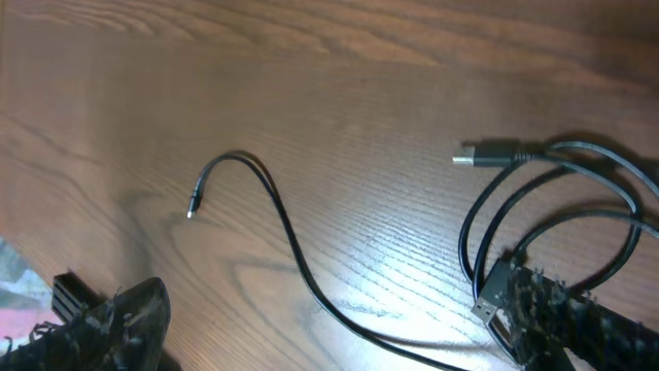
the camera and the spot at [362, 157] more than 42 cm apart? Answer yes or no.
No.

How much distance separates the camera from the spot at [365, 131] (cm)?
25.4

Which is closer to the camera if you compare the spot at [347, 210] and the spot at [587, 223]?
spot at [587, 223]

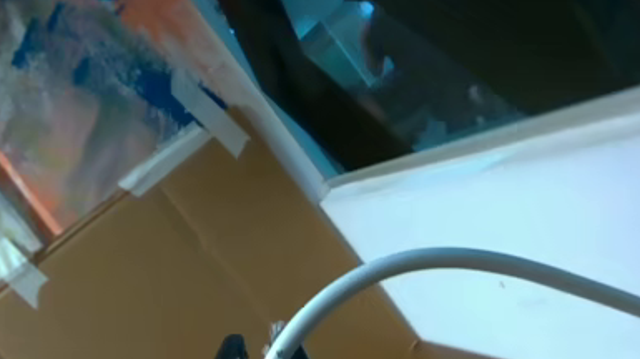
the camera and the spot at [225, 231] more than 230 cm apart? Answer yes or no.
No.

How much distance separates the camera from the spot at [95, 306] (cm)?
88.5

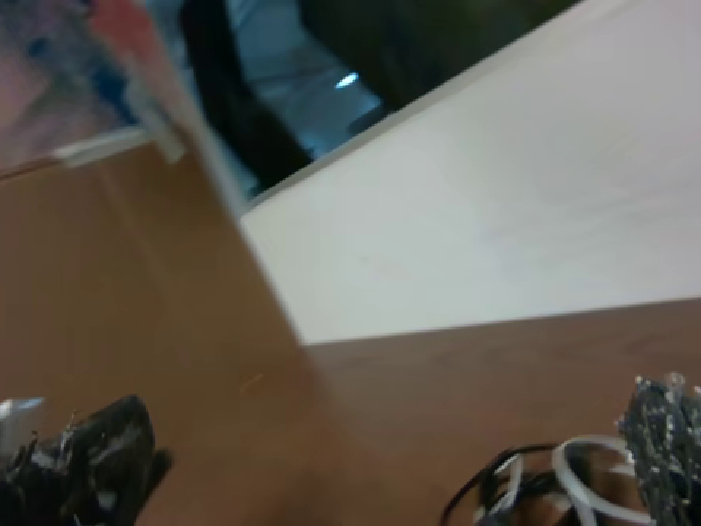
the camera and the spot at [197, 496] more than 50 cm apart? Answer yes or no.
Yes.

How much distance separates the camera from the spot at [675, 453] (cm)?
7.6

